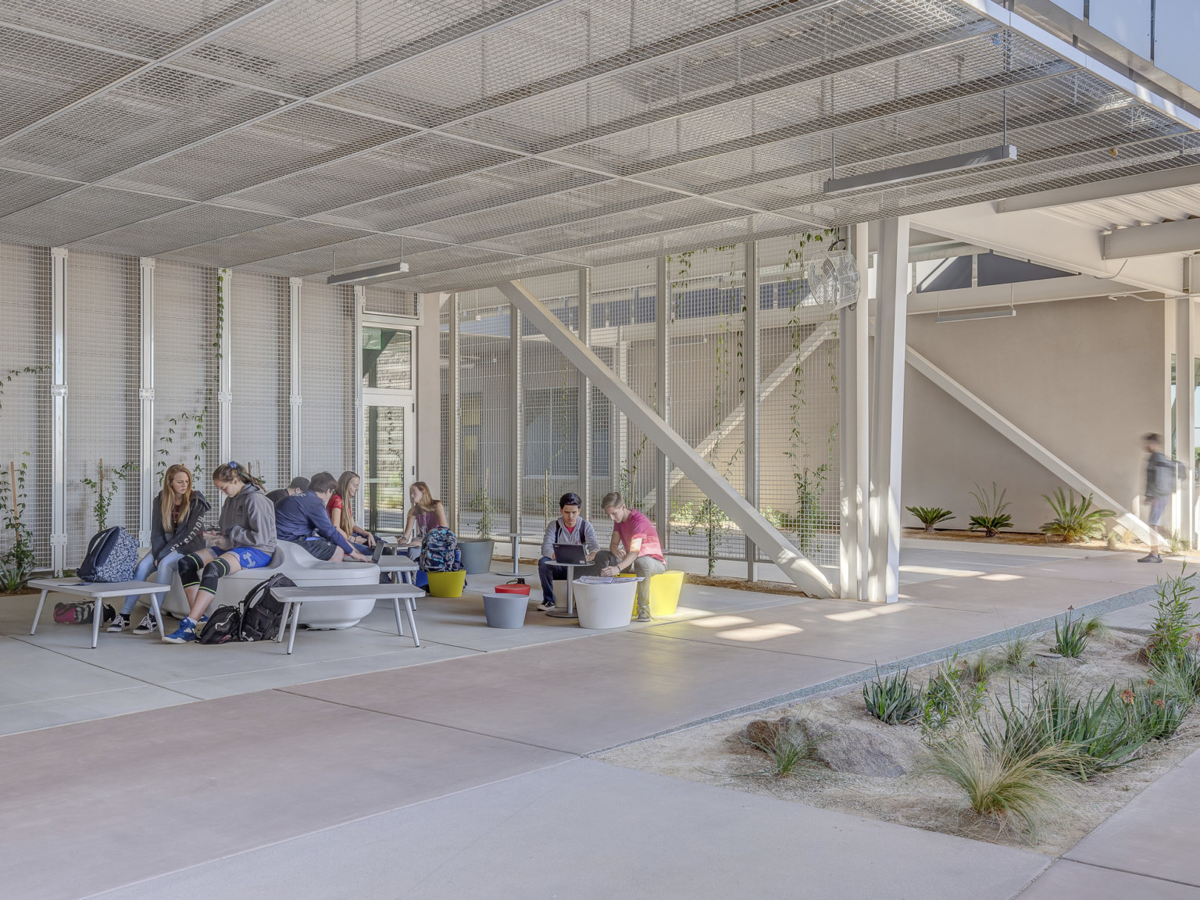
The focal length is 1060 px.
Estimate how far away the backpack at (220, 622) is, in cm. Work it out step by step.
Edges: (199, 637), (239, 637)
True size ≈ 27.9 cm
Apparent size = 239 - 199 = 40 px
Depth = focal length · true size / apparent size = 1060 · 27.9 / 40 = 739.4 cm
